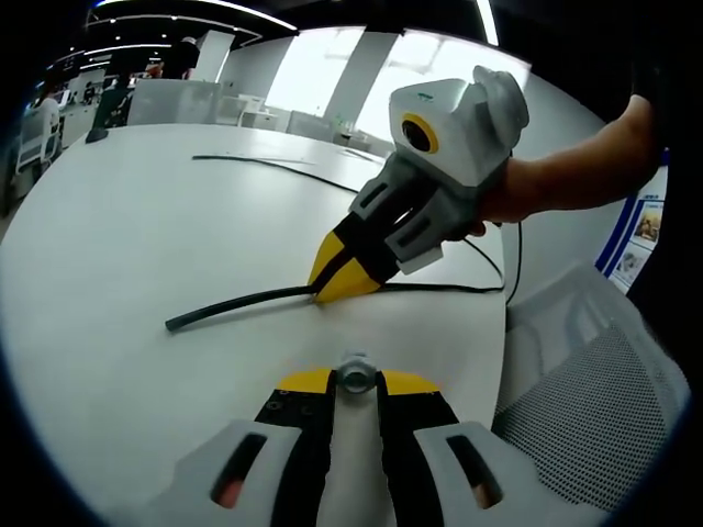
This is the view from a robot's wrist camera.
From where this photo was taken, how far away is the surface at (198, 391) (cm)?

8.7

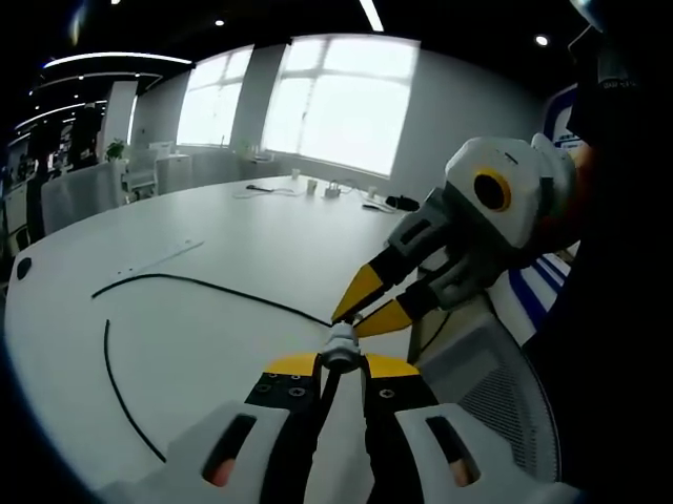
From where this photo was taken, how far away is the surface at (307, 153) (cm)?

261.4

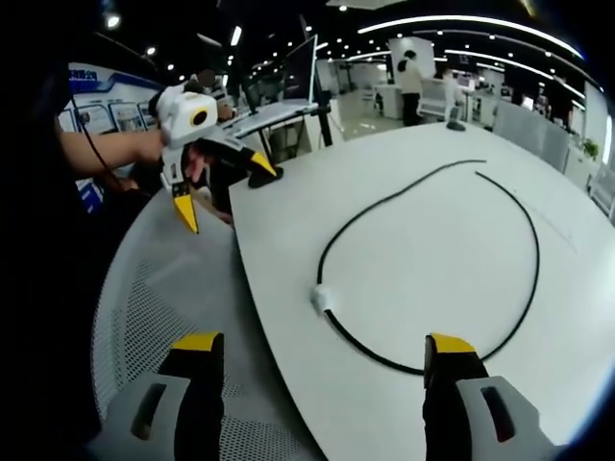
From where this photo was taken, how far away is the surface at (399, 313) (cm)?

20.8

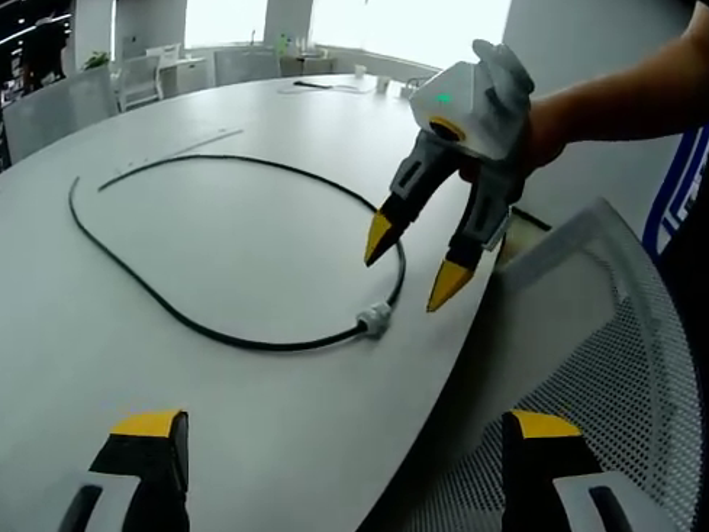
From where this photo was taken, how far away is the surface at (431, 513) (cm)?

14.7

